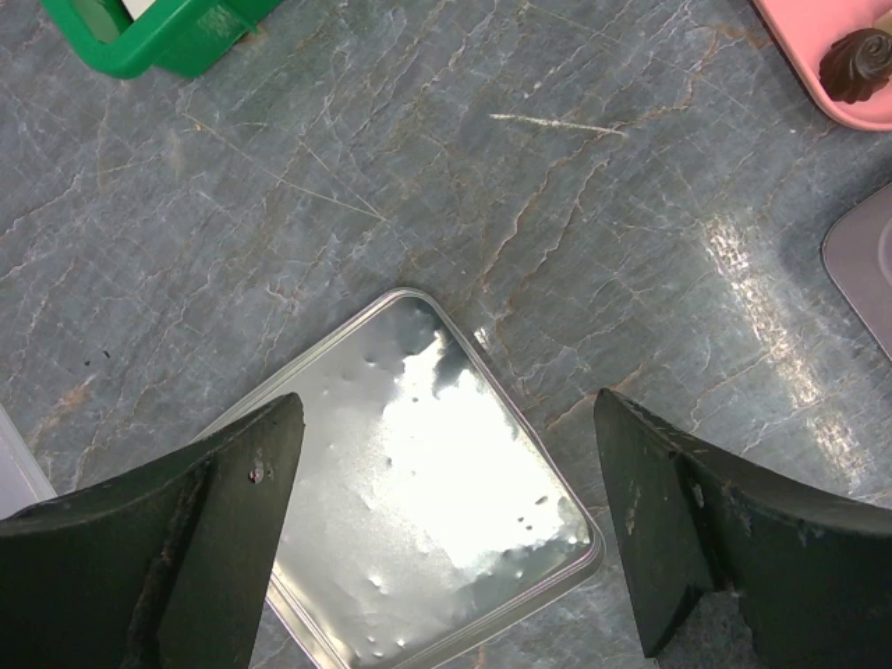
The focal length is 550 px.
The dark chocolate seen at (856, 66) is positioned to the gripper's right.
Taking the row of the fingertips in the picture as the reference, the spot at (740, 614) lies below it.
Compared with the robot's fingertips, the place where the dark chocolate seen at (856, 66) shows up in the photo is higher.
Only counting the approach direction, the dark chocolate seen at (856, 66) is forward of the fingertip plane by 0.155 meters.
